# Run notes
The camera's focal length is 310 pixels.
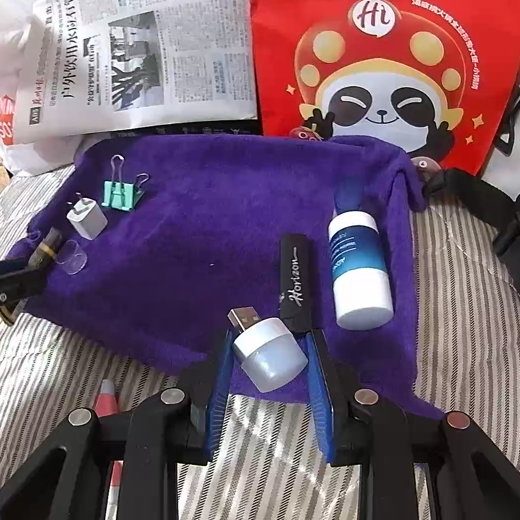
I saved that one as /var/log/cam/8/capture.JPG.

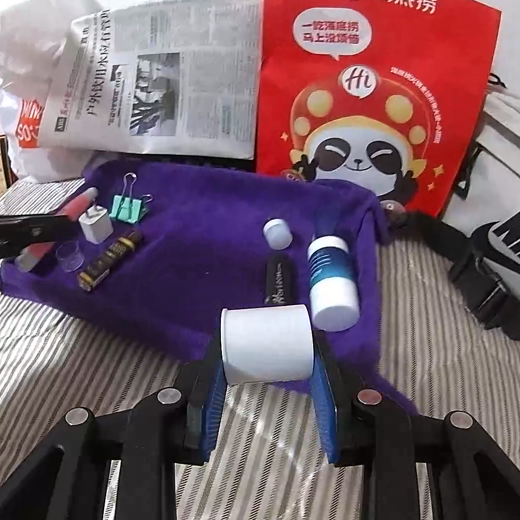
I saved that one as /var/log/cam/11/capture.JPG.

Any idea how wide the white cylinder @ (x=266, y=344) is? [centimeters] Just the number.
3.1
